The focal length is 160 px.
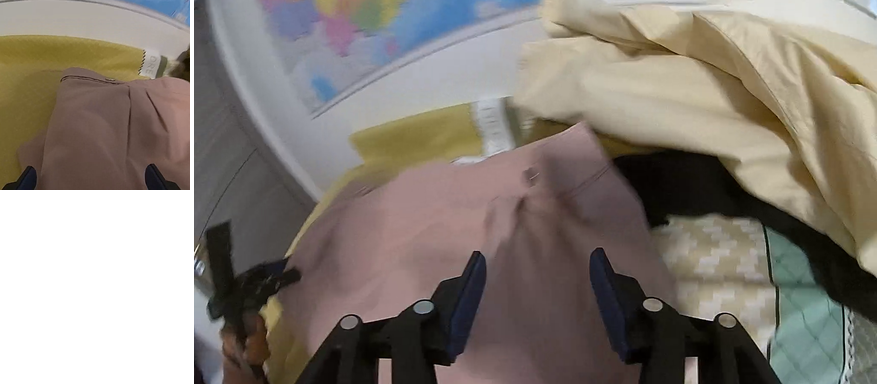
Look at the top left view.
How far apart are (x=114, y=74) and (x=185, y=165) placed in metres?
0.276

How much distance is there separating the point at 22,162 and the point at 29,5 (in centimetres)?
33.0

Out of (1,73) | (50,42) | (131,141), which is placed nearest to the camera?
(131,141)

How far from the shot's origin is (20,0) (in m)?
0.288

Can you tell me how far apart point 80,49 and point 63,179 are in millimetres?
311

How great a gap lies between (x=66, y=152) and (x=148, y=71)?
0.347 meters

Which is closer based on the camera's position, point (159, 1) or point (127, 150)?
point (127, 150)

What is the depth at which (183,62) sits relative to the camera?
41.2 cm

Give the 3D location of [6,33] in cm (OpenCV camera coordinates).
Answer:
(-21.5, -16.5, 33.2)

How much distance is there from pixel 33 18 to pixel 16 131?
0.890ft

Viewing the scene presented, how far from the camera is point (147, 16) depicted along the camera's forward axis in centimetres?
33.9

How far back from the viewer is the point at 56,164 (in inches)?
4.54

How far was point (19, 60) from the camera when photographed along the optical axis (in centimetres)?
34.9

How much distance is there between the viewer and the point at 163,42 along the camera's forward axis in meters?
0.381

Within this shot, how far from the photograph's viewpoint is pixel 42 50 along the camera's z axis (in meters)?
0.353

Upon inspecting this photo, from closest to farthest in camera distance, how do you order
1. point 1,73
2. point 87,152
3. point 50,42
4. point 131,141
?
point 87,152 → point 131,141 → point 1,73 → point 50,42

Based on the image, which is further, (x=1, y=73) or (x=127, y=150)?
(x=1, y=73)

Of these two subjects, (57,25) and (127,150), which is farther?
(57,25)

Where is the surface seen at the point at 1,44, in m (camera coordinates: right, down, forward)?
(-0.225, -0.136, 0.330)

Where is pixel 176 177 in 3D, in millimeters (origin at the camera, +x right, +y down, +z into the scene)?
(87, 81, 133)

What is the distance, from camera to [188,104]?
0.245 metres

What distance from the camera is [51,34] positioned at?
0.353 m

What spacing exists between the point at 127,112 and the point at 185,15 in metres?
0.345
